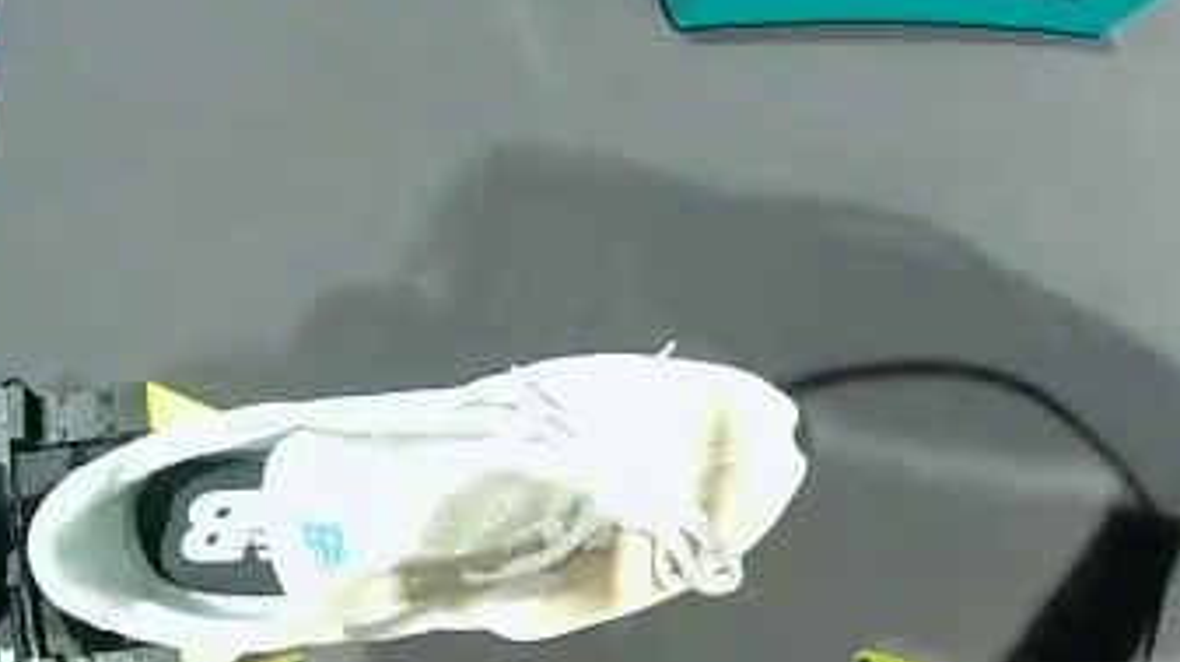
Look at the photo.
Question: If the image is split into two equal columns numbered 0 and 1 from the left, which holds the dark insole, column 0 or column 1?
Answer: column 0

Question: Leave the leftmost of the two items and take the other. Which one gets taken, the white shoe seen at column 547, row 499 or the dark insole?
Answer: the white shoe

